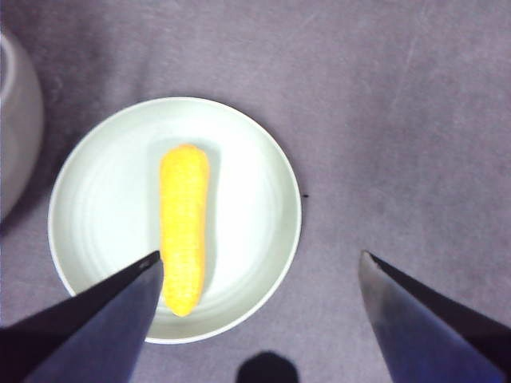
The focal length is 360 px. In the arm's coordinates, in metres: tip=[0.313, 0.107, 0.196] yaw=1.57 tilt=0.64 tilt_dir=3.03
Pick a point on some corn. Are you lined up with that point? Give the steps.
Corn: at (184, 227)
Spot straight below the gripper: (242, 276)
Error right in the picture ≈ -0.047 m
Error up in the picture ≈ 0.034 m
Picture right, in the arm's axes = (cos(yaw), sin(yaw)) = (cos(1.57), sin(1.57)) = (0.001, 1.000)
Picture up, in the arm's axes = (-sin(yaw), cos(yaw)) = (-1.000, 0.001)
Move = error right × picture right + error up × picture up = -0.047 × (0.001, 1.000) + 0.034 × (-1.000, 0.001) = (-0.034, -0.047) m
Target = tip + move = (0.313, 0.107) + (-0.034, -0.047) = (0.279, 0.060) m
Distance to move = √((-0.034)² + (-0.047)²) = 0.058 m
Lined up (within 0.02 m)? 0.058 ≥ 0.02, so no
